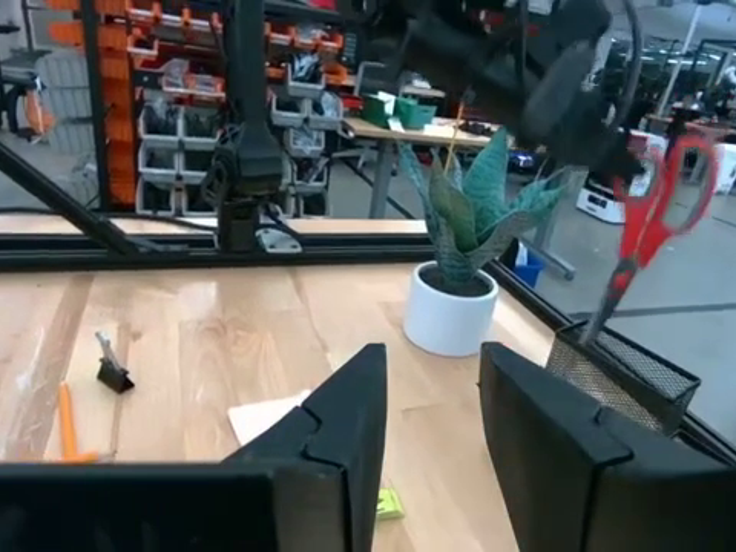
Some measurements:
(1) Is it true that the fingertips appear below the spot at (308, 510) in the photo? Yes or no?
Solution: No
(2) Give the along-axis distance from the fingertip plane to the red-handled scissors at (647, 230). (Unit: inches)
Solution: 10.0
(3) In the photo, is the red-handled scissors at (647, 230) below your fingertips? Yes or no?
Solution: No
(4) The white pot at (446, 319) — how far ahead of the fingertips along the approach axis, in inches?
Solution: 14.9
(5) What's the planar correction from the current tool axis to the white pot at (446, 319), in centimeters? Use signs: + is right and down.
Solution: 5.7, 16.9
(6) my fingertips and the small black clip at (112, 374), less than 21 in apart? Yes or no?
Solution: Yes
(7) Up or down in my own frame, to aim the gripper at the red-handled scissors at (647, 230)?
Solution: down
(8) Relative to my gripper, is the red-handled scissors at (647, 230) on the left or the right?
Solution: right
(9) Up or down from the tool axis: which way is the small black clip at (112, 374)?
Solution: down
